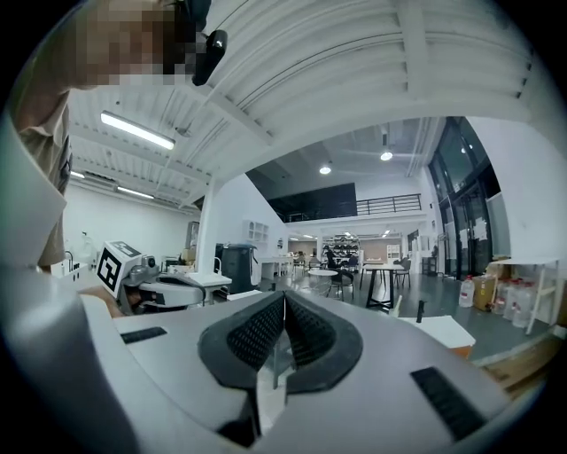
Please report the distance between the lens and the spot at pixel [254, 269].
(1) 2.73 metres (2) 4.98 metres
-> 1
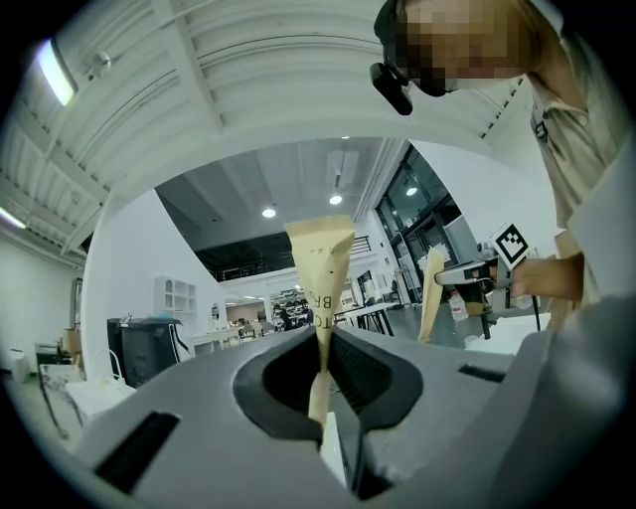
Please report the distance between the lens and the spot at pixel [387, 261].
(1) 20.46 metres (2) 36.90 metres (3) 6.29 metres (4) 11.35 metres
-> 3
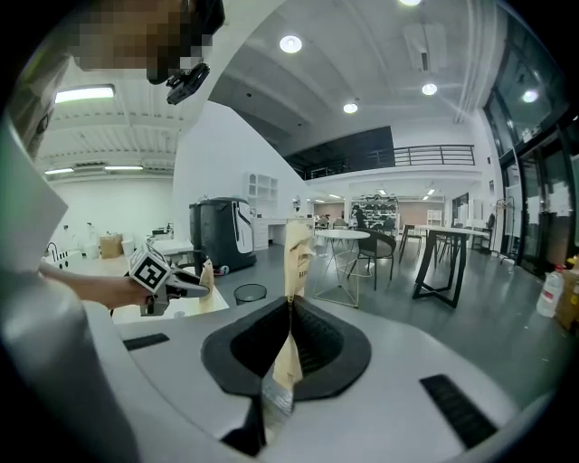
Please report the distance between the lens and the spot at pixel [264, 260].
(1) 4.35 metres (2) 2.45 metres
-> 2
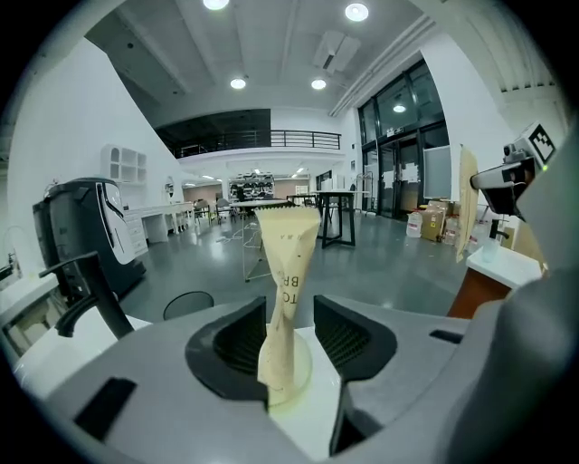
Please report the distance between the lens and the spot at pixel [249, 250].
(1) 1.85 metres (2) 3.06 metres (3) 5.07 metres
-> 1
